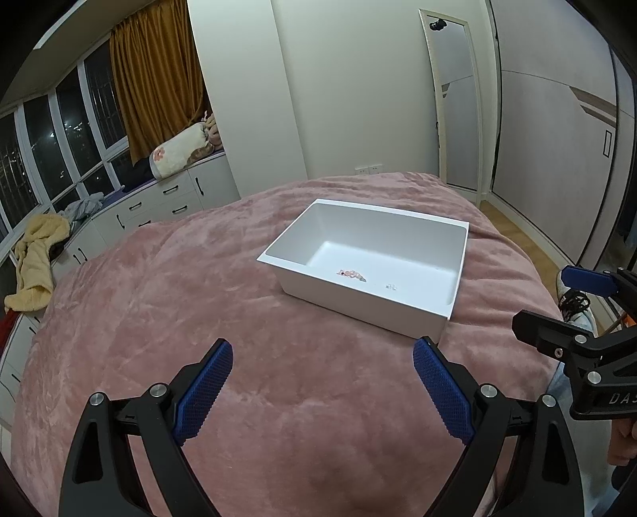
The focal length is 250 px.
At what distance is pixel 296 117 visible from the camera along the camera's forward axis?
1086 millimetres

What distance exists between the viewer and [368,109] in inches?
43.67

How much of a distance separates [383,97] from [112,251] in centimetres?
146.4

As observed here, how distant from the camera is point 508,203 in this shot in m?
1.355

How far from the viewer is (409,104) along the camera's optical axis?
1.097m

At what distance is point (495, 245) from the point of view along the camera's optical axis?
389 mm

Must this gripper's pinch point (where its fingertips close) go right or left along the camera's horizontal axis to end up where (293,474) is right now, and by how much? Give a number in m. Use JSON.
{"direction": "left", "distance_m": 0.033}

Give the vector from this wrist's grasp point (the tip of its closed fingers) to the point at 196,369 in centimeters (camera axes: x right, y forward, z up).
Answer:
(-4.9, -4.7, -0.4)

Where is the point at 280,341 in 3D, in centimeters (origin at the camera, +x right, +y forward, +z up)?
(-6.2, 36.7, -10.4)

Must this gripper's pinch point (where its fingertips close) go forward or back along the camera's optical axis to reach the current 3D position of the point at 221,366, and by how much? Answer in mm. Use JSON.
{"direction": "back", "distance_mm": 30}

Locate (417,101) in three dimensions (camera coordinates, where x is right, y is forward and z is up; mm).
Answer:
(561, 1078, 1006)

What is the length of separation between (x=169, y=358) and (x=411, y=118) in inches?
61.20

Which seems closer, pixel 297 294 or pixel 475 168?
pixel 297 294

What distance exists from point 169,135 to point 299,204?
183.1 cm

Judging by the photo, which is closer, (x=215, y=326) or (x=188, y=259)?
(x=215, y=326)

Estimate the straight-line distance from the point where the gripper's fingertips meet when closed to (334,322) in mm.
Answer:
248

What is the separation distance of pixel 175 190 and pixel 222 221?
3.670ft

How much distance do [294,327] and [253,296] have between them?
11.2 cm

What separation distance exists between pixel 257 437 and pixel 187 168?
5.307 feet

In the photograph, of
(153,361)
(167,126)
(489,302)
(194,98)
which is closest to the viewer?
(489,302)

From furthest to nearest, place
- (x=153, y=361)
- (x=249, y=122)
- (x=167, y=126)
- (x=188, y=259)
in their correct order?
(x=167, y=126), (x=249, y=122), (x=188, y=259), (x=153, y=361)

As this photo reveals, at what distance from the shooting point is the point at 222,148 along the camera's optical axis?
54.47 inches

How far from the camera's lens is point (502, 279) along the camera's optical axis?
1.103 feet

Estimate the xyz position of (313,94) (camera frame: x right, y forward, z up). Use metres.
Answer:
(-0.036, 1.015, 0.929)

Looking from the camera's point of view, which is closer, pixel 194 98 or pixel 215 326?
pixel 215 326

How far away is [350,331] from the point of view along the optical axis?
1.166 feet

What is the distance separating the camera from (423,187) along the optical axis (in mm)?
576
